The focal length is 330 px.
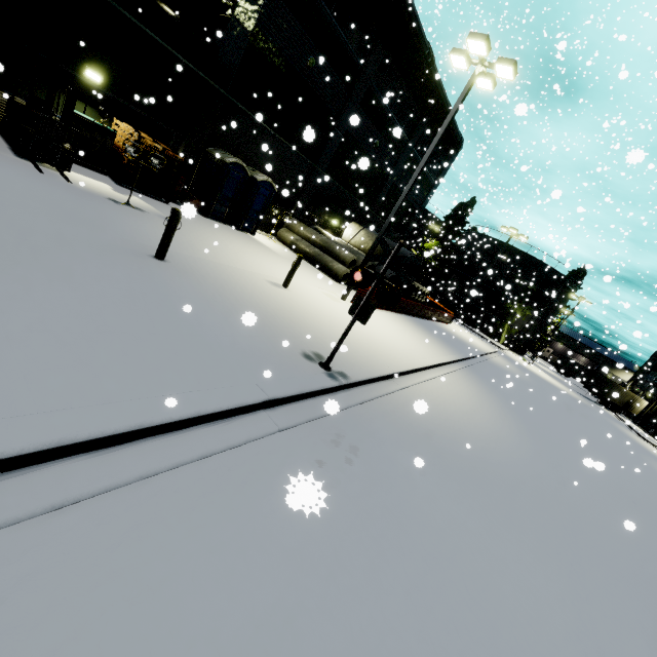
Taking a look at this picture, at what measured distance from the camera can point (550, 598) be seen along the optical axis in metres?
4.51

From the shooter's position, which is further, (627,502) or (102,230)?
(627,502)

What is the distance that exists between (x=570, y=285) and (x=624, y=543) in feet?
158

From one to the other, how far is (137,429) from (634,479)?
1987 cm

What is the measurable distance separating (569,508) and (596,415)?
104 ft

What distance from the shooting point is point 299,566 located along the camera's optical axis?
305cm

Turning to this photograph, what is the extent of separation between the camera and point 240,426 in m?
4.18

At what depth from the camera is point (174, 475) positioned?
3.20 metres

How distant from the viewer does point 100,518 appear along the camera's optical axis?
2557mm

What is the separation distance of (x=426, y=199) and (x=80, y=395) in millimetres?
35126

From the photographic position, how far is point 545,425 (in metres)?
14.7

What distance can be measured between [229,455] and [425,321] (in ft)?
68.9

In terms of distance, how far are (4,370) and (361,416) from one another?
5.08m

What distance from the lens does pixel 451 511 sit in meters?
5.09

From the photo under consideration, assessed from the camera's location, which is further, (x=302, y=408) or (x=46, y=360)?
(x=302, y=408)

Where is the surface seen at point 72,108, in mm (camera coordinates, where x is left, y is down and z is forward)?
(7066, -6075, 9062)

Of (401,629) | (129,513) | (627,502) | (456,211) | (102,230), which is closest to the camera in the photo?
(129,513)

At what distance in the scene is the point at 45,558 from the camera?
2.19 meters

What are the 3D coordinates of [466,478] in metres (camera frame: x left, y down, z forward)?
(-2.65, 2.88, 6.30)

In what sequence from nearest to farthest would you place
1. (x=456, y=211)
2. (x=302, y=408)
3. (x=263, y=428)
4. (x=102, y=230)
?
(x=263, y=428)
(x=302, y=408)
(x=102, y=230)
(x=456, y=211)

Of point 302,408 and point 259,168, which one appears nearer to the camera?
point 302,408

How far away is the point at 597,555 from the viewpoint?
637 cm

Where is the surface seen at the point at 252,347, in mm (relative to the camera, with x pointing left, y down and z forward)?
(1357, 337, 5828)
